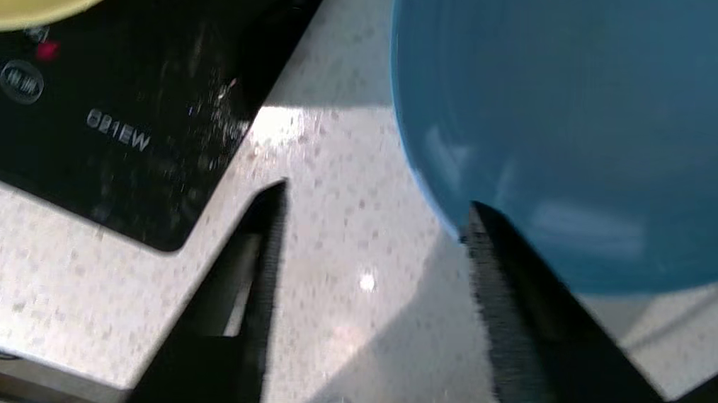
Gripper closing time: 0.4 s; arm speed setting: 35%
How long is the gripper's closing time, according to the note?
0.4 s
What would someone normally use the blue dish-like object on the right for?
It looks like a dish, which would normally be used for holding or serving food.
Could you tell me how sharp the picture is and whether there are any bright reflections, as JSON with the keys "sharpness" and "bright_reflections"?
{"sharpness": "somewhat blurry", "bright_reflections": true}
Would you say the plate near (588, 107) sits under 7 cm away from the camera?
no
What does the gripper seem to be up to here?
It seems to be reaching towards the rim of the blue dish-like object, perhaps to grasp it.
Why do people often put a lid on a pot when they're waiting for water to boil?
A lid traps heat and steam, so the water boils sooner.
